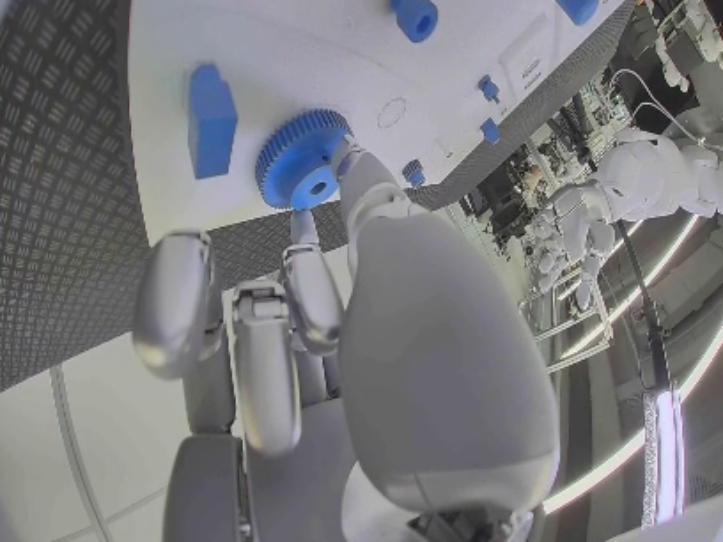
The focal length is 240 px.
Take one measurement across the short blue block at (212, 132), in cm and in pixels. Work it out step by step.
Real size ≈ 3.1 cm
Edge pixels: (212, 64), (212, 176)
Size in the image = 176 - 64 = 112 px
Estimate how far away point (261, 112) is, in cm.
9.3
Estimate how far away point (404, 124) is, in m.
0.175
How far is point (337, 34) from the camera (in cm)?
8.1
